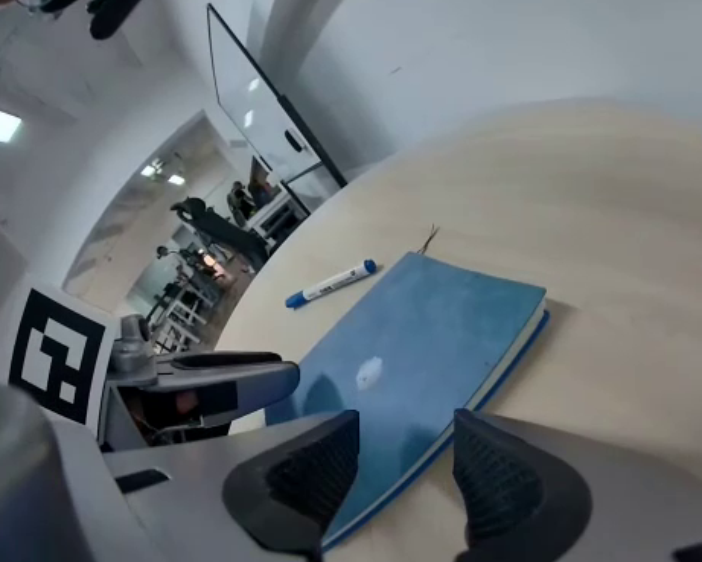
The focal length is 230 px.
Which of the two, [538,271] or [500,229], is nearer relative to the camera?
[538,271]

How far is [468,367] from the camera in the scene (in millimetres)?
103

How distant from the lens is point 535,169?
0.665ft

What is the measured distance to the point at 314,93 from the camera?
3.987 feet

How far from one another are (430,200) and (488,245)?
0.155 meters

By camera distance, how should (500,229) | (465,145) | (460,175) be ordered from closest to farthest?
(500,229), (460,175), (465,145)

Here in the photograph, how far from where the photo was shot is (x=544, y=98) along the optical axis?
379 mm

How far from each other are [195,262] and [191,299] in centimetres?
82.9

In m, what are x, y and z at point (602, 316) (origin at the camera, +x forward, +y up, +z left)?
(0.077, -0.017, -0.131)

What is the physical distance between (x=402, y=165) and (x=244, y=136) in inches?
76.69

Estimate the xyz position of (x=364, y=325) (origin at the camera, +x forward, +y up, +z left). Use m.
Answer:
(0.184, -0.036, -0.011)

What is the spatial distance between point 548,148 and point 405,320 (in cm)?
31.0

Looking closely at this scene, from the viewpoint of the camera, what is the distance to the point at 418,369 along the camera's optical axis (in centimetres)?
12.4

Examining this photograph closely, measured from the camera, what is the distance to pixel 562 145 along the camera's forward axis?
0.202 m

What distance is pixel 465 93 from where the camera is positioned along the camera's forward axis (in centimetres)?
57.5

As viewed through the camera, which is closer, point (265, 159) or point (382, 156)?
point (382, 156)

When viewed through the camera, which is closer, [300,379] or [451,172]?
[300,379]

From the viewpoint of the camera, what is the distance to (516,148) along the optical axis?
26.7cm

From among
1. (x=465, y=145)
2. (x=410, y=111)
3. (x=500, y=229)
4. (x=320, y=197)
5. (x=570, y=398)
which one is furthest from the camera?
(x=320, y=197)

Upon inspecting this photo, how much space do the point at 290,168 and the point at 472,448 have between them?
1725 mm

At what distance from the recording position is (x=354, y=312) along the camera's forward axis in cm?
20.5

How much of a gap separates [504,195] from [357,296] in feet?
0.641

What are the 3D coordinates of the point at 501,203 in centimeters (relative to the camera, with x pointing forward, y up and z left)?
(20.0, 8.4, -15.2)
